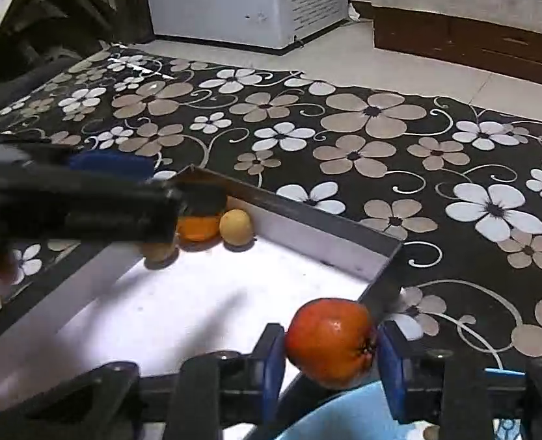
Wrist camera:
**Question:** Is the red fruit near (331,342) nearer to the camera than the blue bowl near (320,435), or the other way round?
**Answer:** The red fruit, by the look of it.

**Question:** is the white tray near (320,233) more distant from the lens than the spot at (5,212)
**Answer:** Yes

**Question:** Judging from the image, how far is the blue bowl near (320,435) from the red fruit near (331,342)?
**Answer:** Looks like 8.6 cm.

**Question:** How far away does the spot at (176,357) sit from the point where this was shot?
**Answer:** Looks like 27.1 cm.

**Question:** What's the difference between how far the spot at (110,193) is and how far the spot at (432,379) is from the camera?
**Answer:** by 9.1 cm

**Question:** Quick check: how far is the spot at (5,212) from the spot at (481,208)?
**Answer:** I'd say 31.2 cm.

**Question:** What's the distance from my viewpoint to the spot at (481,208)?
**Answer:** Depth: 33.8 cm.

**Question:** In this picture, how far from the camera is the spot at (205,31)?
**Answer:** 206.0 cm.

